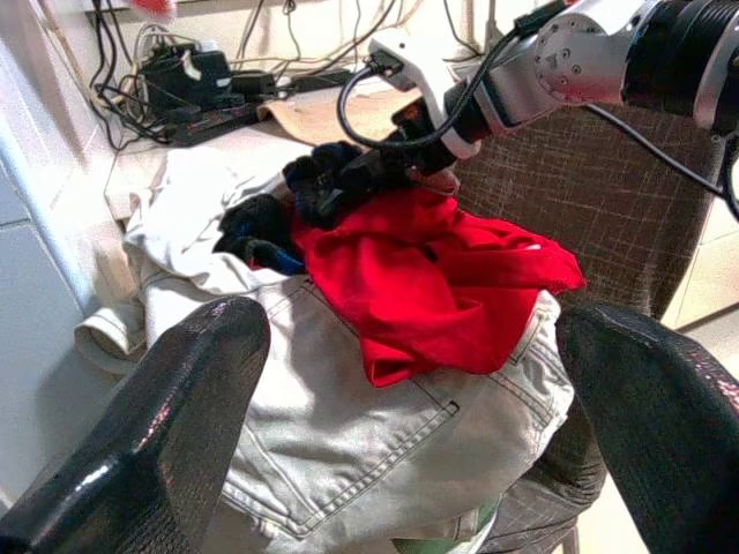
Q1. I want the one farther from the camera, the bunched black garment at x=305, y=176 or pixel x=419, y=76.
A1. the bunched black garment at x=305, y=176

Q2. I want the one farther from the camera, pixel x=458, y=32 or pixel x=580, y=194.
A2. pixel x=458, y=32

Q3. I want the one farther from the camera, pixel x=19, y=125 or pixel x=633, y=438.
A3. pixel x=19, y=125

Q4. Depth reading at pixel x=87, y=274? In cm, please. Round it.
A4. 37cm

